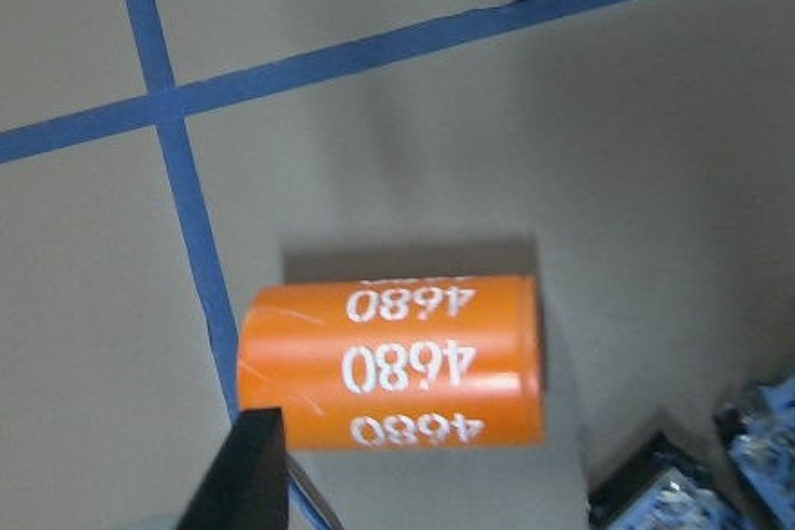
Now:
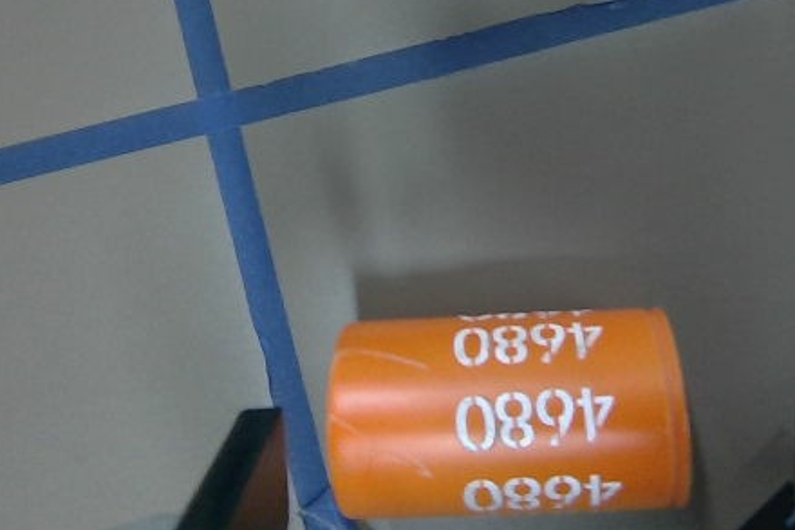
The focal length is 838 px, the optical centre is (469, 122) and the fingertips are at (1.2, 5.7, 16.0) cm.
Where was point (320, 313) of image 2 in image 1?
[252, 280]
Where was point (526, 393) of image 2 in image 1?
[402, 344]
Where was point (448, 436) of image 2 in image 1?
[337, 381]
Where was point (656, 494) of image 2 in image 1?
[514, 432]
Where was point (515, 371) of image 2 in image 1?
[395, 326]
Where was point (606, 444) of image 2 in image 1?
[467, 387]
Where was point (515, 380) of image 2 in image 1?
[394, 333]
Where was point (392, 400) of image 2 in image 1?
[292, 350]
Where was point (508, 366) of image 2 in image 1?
[390, 322]
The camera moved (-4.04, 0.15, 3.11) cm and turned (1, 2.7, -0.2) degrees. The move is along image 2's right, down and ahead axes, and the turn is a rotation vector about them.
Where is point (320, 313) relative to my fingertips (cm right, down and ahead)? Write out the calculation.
Match in image 1: (252, 280)
Lens distortion: small
Corrected for the turn = (252, 280) rotated by (-1, -2.7, 0.2) degrees = (208, 297)
Disparity in x = 208 − 320 = -112 px
Pixels from centre = 208 − 469 = -261 px
Depth = (focal length × move right − pixels from centre × move ahead) / disparity = (838 × (-4.04) − (-261) × 3.11) / (-112) = (-3385.52 − (-811.71)) / (-112) = -2573.81 / (-112) = 23.0 cm
Right of the camera = (x − centre x) × depth / focal length = (320 − 469) × 23.0 / 838 = -4.1 cm
Down from the camera = (y − centre y) × depth / focal length = (313 − 122) × 23.0 / 838 = 5.2 cm
Offset = (right, down, depth) − fingertips = (-4.1, 5.2, 23.0) − (1.2, 5.7, 16.0) = (-5.3, -0.5, 7.0) cm
Between the fingers? no
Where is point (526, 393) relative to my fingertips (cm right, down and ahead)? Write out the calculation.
Match in image 1: (402, 344)
Lens distortion: small
Corrected for the turn = (402, 344) rotated by (-1, -2.7, 0.2) degrees = (361, 361)
Disparity in x = 361 − 526 = -165 px
Pixels from centre = 361 − 469 = -108 px
Depth = (focal length × move right − pixels from centre × move ahead) / disparity = (838 × (-4.04) − (-108) × 3.11) / (-165) = (-3385.52 − (-335.88)) / (-165) = -3049.64 / (-165) = 18.5 cm
Right of the camera = (x − centre x) × depth / focal length = (526 − 469) × 18.5 / 838 = 1.3 cm
Down from the camera = (y − centre y) × depth / focal length = (393 − 122) × 18.5 / 838 = 6.0 cm
Offset = (right, down, depth) − fingertips = (1.3, 6.0, 18.5) − (1.2, 5.7, 16.0) = (0.1, 0.3, 2.5) cm
Between the fingers? no
